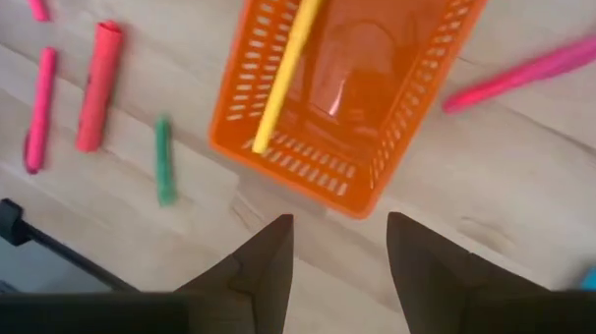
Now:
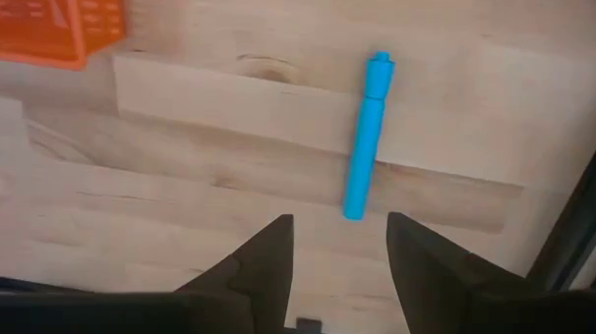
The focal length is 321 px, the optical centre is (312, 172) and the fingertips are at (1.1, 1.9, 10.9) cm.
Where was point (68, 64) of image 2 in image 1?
[356, 214]
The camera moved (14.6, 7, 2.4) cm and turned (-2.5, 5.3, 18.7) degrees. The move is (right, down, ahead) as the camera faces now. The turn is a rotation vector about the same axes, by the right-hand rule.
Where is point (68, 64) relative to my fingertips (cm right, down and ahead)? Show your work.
Same point in image 1: (356, 214)
Lens distortion: small
Corrected for the turn = (356, 214) rotated by (2.5, -5.3, -18.7) degrees = (335, 188)
Disparity in x = 335 - 68 = 267 px
Pixels from centre = 335 - 312 = 23 px
Depth = (focal length · move right - pixels from centre · move ahead) / disparity = (321 · 14.6 - 23 · 2.4) / 267 = (4686.6 - 55.2) / 267 = 4631.4 / 267 = 17.3 cm
Right of the camera ≈ -13.3 cm
Down from the camera ≈ -5.9 cm
Offset = (right, down, depth) - fingertips = (-13.3, -5.9, 17.3) - (1.1, 1.9, 10.9) = (-14.4, -7.8, 6.4) cm
Between the fingers? no
